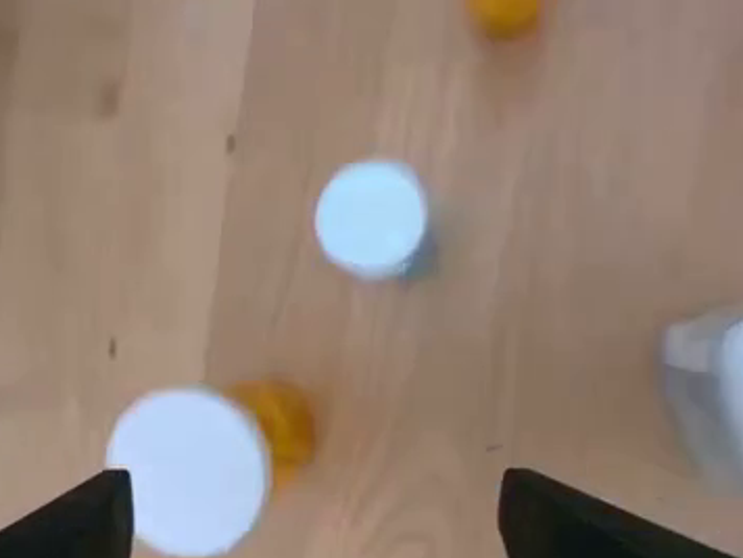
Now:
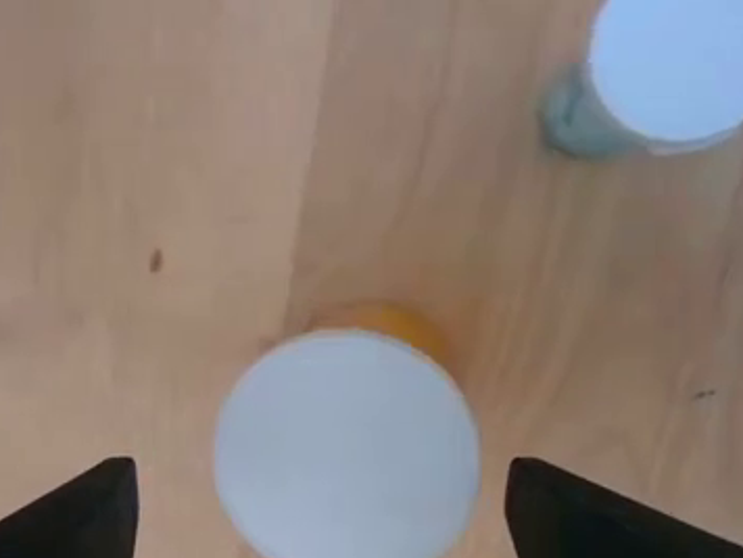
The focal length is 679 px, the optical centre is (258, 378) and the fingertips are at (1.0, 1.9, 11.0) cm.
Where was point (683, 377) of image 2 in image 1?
[478, 434]
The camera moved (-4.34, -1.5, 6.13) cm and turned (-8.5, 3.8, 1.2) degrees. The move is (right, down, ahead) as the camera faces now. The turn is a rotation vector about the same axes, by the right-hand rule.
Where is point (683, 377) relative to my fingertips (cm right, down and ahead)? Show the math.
Match in image 1: (478, 434)
Lens distortion: small
With the camera's turn undone = (478, 434) rotated by (8.5, -3.8, -1.2) degrees = (429, 329)
Shift in x = 429 − 683 = -254 px
Pixels from centre = 429 − 258 = 171 px
Depth = (focal length × move right − pixels from centre × move ahead) / shift = (679 × (-4.34) − 171 × 6.13) / (-254) = (-2946.86 − 1048.23) / (-254) = -3995.09 / (-254) = 15.7 cm
Right of the camera ≈ 10.0 cm
Down from the camera ≈ 0.0 cm
From the fingertips = (right, down, depth) − fingertips = (10.0, 0.0, 15.7) − (1.0, 1.9, 11.0) = (9.0, -1.9, 4.7) cm
Between the fingers? no
